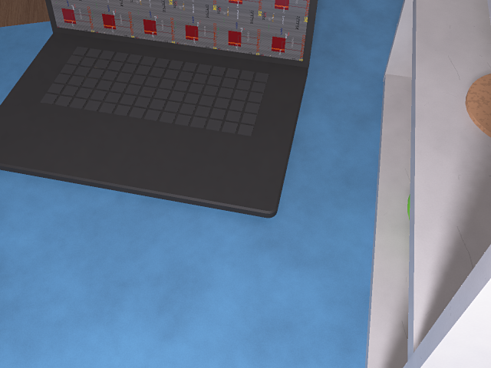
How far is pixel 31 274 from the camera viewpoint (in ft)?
1.659

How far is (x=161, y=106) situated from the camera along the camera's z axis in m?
0.630

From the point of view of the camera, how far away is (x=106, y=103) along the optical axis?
24.98 inches

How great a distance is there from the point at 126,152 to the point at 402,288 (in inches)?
12.84

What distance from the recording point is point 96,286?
1.633 ft

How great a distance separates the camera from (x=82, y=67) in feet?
2.215

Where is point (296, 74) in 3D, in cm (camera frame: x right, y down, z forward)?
(6.5, -14.0, 66.8)

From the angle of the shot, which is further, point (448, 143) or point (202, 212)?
point (202, 212)

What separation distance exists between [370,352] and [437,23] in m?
0.302

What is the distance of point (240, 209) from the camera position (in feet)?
1.779

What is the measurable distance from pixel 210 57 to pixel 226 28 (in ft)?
0.150

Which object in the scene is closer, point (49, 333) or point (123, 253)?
point (49, 333)

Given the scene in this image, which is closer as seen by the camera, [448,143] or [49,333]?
[448,143]

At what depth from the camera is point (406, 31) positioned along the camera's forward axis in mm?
615

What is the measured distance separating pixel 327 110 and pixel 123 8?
29.5 centimetres

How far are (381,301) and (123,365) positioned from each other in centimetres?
23.6

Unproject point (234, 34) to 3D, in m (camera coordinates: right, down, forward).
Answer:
(-0.014, -0.192, 0.667)

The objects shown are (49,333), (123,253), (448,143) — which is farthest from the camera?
(123,253)

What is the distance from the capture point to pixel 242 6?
63.9 centimetres

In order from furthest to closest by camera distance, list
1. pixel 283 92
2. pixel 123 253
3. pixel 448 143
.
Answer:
pixel 283 92 → pixel 123 253 → pixel 448 143

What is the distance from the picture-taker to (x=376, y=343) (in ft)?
1.477

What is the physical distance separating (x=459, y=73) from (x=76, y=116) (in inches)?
16.70

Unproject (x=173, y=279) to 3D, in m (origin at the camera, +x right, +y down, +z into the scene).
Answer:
(-0.070, 0.092, 0.502)
